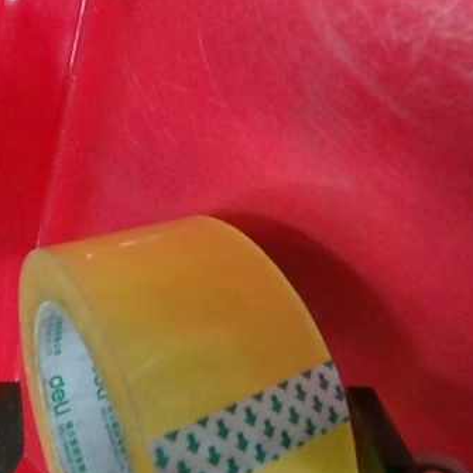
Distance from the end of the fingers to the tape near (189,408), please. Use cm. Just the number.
5.1
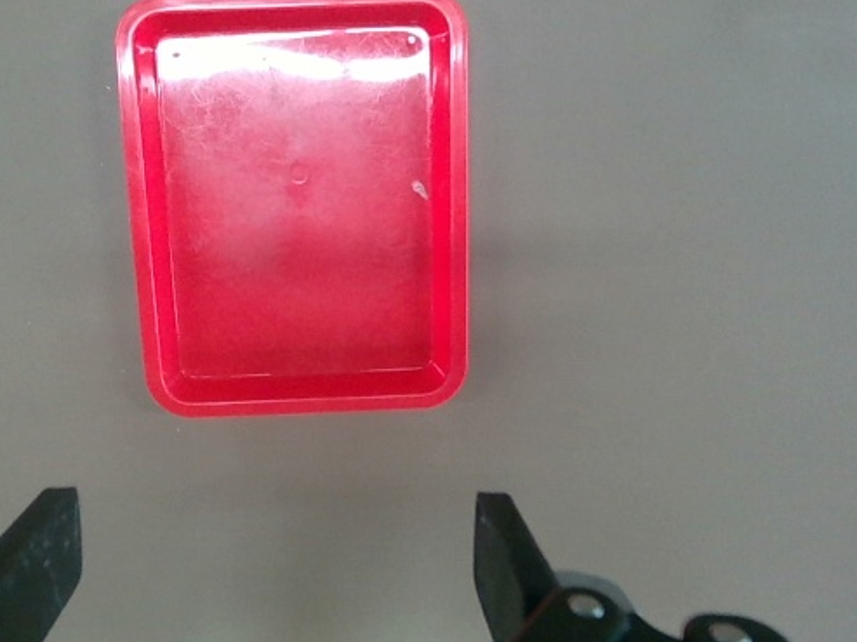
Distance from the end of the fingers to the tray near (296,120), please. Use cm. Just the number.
41.4
